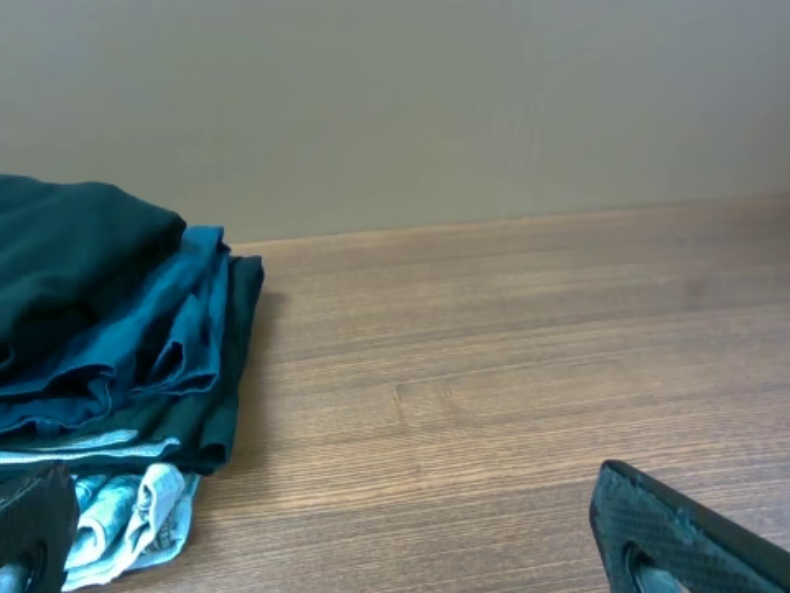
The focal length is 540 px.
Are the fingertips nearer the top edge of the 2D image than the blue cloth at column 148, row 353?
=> No.
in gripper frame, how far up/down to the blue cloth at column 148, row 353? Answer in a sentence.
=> The up/down move of the end effector in its own frame that lines it up with the blue cloth at column 148, row 353 is 3.6 inches down.
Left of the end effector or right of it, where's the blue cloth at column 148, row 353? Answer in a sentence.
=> Aligning the TCP with the blue cloth at column 148, row 353 requires a shift to the left.
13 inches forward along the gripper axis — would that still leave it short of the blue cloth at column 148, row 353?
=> no
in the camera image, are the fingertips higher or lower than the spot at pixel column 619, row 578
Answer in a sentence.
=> In the camera image, the fingertips appear higher than the spot at pixel column 619, row 578.
